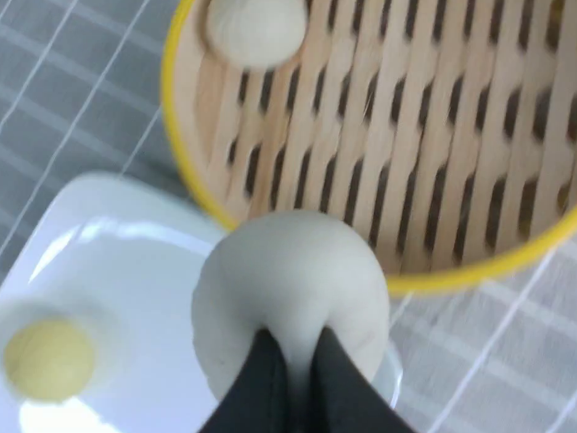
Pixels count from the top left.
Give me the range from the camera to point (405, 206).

11.4in

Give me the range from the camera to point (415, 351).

11.8in

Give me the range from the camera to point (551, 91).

10.9in

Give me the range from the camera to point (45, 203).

14.2in

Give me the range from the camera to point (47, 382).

12.1in

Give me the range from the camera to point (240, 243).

4.7in

